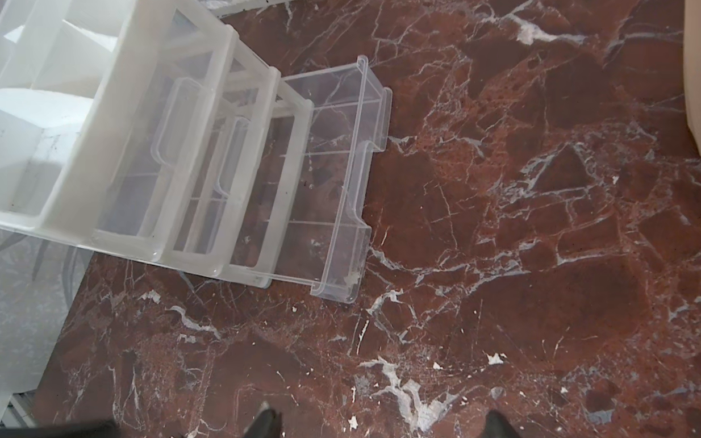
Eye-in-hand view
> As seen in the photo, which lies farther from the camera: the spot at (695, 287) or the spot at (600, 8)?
The spot at (600, 8)
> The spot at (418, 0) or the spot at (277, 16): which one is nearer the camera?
The spot at (418, 0)
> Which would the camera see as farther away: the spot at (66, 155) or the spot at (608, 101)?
The spot at (66, 155)
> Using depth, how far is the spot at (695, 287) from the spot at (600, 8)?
~9.6 in
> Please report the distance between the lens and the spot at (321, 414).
~15.0 in
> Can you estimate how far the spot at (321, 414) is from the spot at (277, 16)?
~21.6 in
